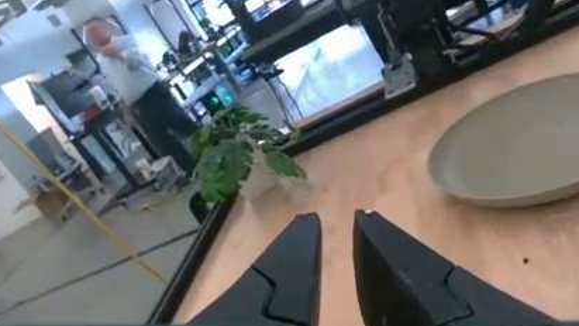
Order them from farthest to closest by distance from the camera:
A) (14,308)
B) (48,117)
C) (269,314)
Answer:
(48,117), (14,308), (269,314)

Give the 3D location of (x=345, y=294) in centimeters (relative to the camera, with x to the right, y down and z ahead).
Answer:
(4.9, 11.5, 40.5)

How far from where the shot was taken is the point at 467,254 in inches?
14.37

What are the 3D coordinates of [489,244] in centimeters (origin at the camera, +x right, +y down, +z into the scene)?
(15.7, 6.4, 36.0)

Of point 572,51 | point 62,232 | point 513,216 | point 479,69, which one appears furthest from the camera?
point 62,232

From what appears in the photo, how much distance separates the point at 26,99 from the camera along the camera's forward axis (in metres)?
4.04

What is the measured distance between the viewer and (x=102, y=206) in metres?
4.20

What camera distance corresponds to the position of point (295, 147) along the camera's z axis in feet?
2.49

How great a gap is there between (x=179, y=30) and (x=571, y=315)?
4.46 m

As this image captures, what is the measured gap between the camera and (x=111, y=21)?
4131 mm

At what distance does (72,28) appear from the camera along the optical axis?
4.06 metres

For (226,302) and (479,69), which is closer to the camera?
(226,302)

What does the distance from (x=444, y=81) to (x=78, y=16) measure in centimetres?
418.7

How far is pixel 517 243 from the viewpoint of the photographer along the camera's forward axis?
0.34m

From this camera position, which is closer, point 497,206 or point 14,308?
point 497,206

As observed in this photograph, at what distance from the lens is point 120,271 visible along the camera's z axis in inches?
118.89

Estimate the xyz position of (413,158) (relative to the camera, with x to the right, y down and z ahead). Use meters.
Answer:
(0.147, -0.005, 0.543)

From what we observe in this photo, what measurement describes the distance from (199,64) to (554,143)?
384.8 centimetres

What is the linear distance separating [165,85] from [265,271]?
159.31 inches

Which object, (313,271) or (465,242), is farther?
(465,242)

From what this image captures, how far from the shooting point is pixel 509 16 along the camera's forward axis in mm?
709

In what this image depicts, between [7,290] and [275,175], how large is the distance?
13.895 feet

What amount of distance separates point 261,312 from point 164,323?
51.5 centimetres
